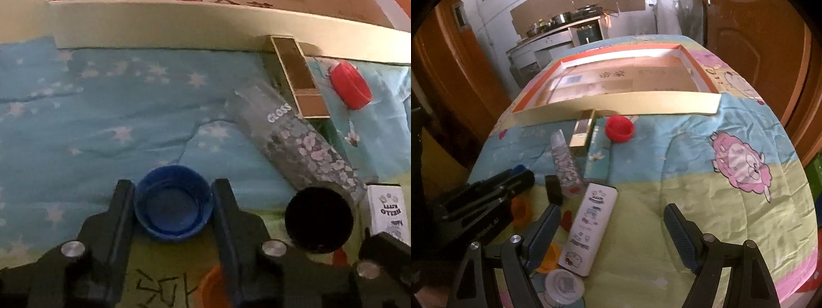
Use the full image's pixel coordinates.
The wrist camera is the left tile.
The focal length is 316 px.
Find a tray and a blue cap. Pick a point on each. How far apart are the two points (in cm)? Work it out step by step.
Tray: pixel (158, 29), depth ≈ 17.2 cm
Blue cap: pixel (173, 209), depth ≈ 12.0 cm
Offset across the image ≈ 8.4 cm
Depth offset = 17.2 - 12.0 = 5.2 cm
Total distance = sqrt(offset across the image^2 + depth offset^2) = sqrt(8.4^2 + 5.2^2) = 9.9 cm
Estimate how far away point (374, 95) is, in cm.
17.9
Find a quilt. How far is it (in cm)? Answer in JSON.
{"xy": [76, 119], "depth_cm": 14.7}
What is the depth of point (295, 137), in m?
0.13
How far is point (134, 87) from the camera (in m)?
0.16
